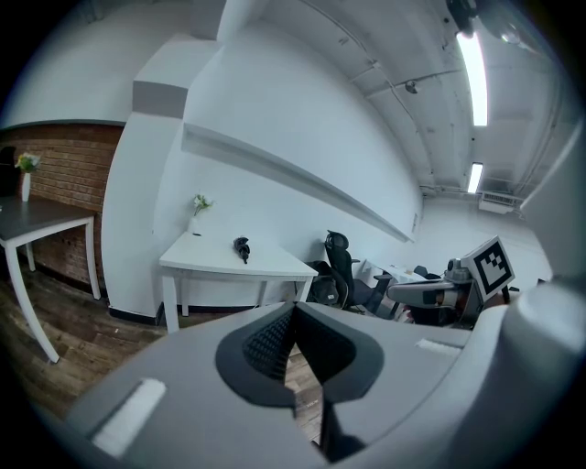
depth offset point (413, 245) relative to point (362, 247): 4.8 feet
point (364, 184)/point (188, 317) closer to camera: point (188, 317)
camera proximity point (371, 276) vs point (387, 158): point (387, 158)
point (408, 150) camera distance: 6.8 feet
distance between point (188, 317) and point (387, 158): 10.6 feet
